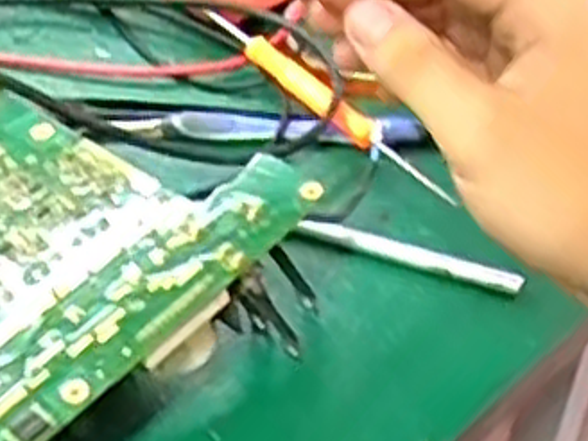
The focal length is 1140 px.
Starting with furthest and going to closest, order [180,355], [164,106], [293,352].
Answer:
[164,106]
[293,352]
[180,355]

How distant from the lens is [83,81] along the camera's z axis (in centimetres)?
52.3

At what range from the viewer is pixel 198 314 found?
34.2cm

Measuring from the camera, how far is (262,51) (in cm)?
51.0

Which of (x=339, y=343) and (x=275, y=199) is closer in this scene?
(x=275, y=199)

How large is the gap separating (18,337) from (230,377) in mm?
88

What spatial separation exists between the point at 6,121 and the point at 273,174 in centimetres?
10.4

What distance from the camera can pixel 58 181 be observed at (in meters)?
0.39

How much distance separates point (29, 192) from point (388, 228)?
14.9cm

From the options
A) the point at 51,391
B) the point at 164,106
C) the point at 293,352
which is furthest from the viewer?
the point at 164,106

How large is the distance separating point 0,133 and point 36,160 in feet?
0.07

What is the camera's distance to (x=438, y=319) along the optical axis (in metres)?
0.42

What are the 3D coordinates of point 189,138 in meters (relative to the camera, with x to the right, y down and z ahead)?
(-0.044, -0.034, 0.478)

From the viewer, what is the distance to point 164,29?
21.57 inches

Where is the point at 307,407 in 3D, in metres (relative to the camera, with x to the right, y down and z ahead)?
(0.005, 0.063, 0.392)

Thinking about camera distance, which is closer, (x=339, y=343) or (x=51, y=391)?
(x=51, y=391)

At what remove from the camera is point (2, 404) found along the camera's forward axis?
321 mm

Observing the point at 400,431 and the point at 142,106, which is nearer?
the point at 400,431

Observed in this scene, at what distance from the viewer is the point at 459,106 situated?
32.2 centimetres

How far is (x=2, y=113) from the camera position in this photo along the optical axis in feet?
1.36

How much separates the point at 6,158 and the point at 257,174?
0.289 ft

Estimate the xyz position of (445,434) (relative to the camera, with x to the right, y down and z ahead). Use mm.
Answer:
(50, 71, 382)

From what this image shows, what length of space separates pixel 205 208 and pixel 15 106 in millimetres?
96
